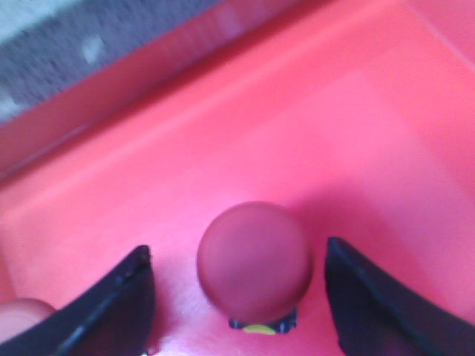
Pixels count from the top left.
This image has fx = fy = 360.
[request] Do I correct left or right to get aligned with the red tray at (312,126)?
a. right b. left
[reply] a
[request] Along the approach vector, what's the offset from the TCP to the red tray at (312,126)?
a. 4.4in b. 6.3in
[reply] a
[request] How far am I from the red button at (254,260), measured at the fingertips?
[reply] 0.2in
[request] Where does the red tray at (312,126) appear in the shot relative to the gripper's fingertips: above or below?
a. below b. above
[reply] b
